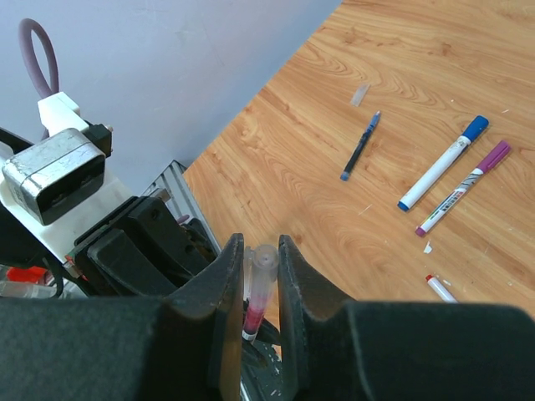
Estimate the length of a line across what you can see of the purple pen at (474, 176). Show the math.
Physical size ≈ 14.0 cm
Opposite edges: (417, 234), (507, 143)
Size in the image = √((507 − 417)² + (234 − 143)²) = 128 px
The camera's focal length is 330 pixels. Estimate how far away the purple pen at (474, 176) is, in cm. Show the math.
Depth = focal length × physical size ÷ size in the image = 330 × 14.0 ÷ 128 = 36.1 cm
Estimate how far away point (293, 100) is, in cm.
61.9
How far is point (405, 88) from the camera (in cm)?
48.4
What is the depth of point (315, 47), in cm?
65.2
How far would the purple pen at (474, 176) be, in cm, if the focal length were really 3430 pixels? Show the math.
Depth = focal length × physical size ÷ size in the image = 3430 × 14.0 ÷ 128 = 375.2 cm
